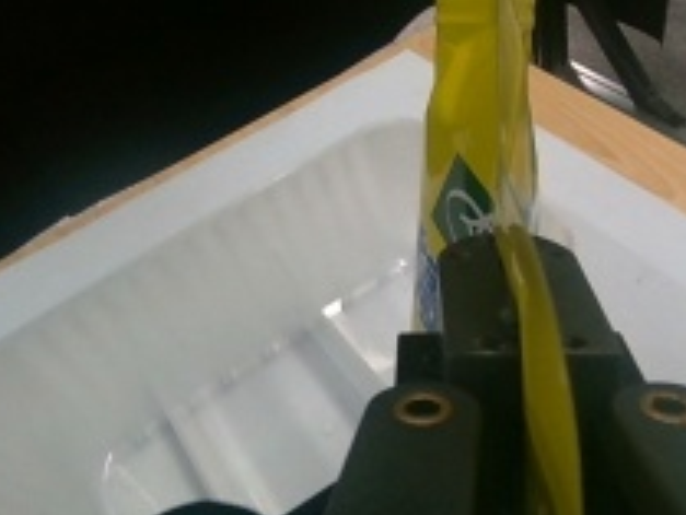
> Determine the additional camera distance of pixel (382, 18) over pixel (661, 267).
118 cm
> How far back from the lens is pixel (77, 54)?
125 cm
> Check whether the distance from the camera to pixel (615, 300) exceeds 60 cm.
No
